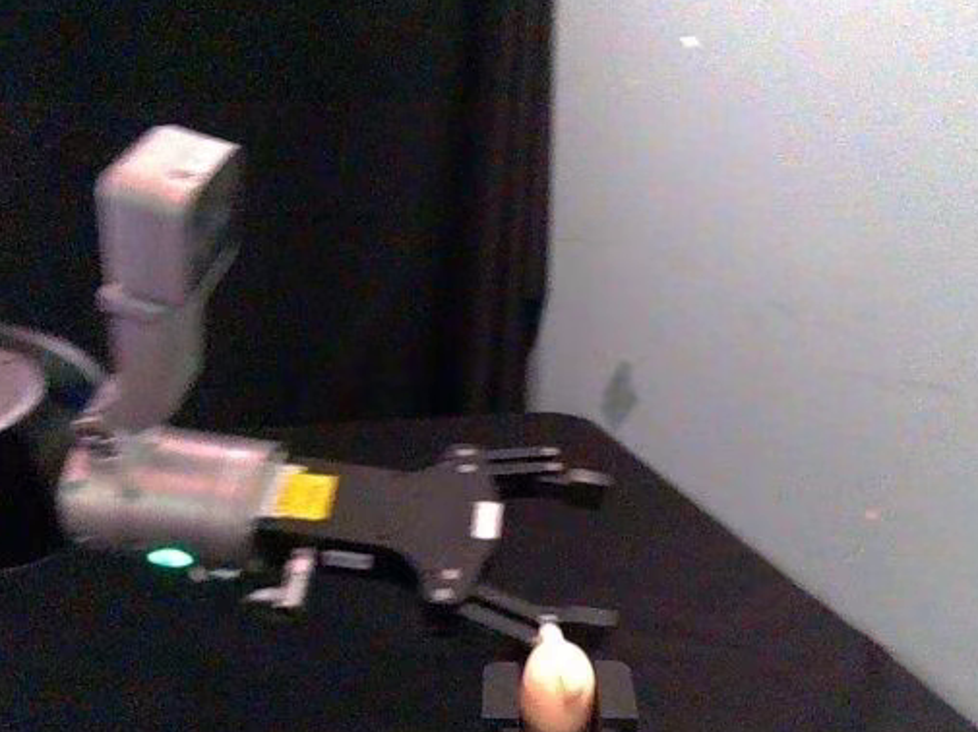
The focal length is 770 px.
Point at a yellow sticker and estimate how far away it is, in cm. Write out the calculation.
Position in the image: (306, 492)
Opposite edges: (277, 492), (333, 499)
Size in pixels = sqrt((333 - 277)**2 + (499 - 492)**2) = 56 px
Physical size ~ 2.3 cm
Depth = focal length * physical size / size in pixels = 770 * 2.3 / 56 = 31.6 cm
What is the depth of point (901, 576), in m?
0.474
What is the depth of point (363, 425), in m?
0.817
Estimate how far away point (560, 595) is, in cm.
51.9
